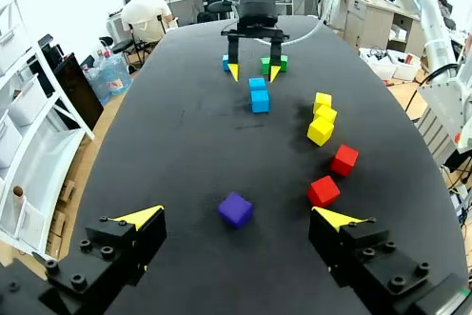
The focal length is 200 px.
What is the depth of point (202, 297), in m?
0.179
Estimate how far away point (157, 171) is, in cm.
30.7
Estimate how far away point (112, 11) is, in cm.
208.4
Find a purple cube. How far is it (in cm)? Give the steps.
Location: (235, 209)
Endpoints: (226, 221), (245, 199)
Size in the image = sqrt((245 - 226)**2 + (221 - 199)**2) = 29 px
True size ~ 3.4 cm
Depth = focal length * true size / size in the image = 200 * 3.4 / 29 = 23.4 cm
